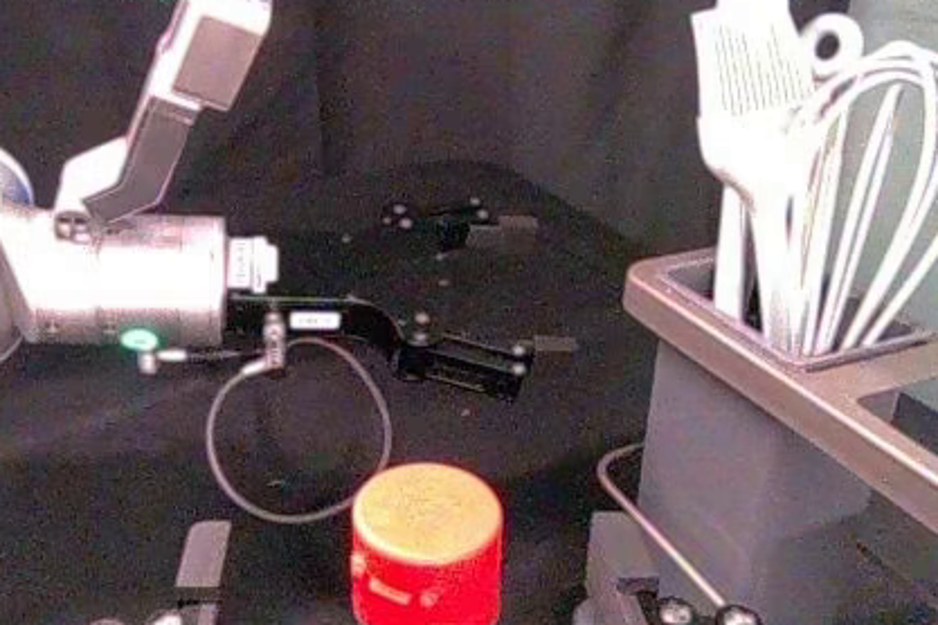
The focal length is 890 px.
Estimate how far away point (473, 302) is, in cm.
61.6
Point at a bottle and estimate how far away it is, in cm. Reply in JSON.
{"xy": [426, 560], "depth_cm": 15.8}
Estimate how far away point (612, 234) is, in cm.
74.1
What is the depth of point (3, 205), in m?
0.360
